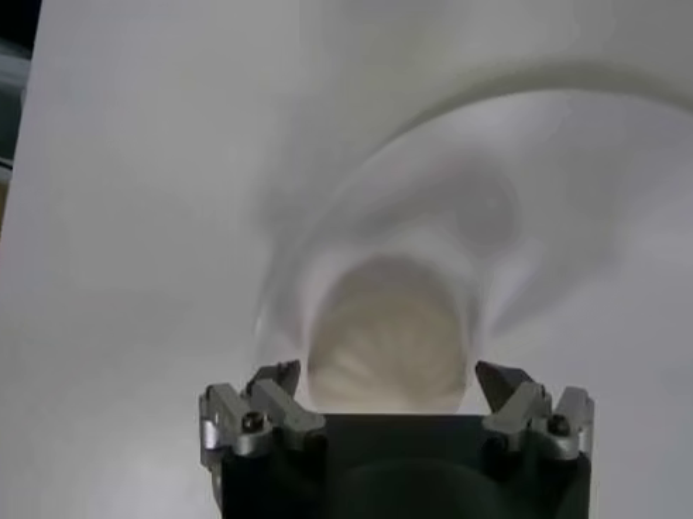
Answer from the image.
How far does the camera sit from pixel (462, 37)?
Around 24.6cm.
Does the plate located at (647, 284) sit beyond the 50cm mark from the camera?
No.
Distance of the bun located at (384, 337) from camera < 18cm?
No.
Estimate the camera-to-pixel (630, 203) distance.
Around 23.2cm.
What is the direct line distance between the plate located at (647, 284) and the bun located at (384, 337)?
Around 14.2cm.
